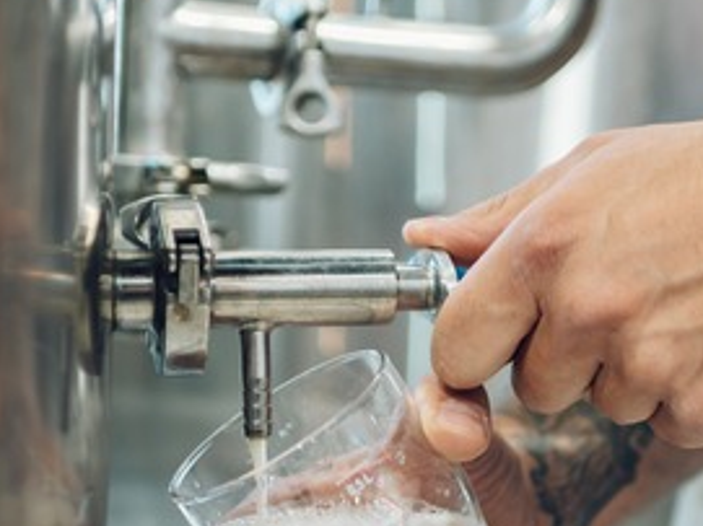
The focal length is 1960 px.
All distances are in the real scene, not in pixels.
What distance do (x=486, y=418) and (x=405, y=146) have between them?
0.59 meters

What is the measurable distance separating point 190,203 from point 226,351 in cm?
53

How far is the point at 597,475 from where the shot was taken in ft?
3.00

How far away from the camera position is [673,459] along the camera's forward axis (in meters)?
0.95

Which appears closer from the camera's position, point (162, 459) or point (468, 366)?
point (468, 366)

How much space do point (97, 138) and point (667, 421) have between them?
0.22m

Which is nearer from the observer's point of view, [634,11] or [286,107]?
[286,107]

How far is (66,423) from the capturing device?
58 cm

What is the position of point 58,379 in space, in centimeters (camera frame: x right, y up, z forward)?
(-8, -3, 57)

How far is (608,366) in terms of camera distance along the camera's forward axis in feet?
2.19

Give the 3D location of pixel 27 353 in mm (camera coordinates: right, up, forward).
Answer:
(-89, -25, 547)

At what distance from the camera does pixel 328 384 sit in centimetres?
68

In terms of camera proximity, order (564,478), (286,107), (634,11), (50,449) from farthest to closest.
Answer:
(634,11)
(286,107)
(564,478)
(50,449)

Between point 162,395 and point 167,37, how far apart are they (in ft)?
0.75

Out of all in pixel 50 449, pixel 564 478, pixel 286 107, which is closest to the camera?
pixel 50 449

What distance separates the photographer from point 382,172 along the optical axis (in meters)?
1.23

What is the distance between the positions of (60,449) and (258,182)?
50cm

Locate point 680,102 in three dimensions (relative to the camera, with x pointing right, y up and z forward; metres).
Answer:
(0.22, 0.11, 1.31)

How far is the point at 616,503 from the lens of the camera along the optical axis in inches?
36.6

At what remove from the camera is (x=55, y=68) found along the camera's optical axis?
56 centimetres

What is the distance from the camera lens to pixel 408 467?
676 mm

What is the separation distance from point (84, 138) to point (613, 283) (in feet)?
0.58
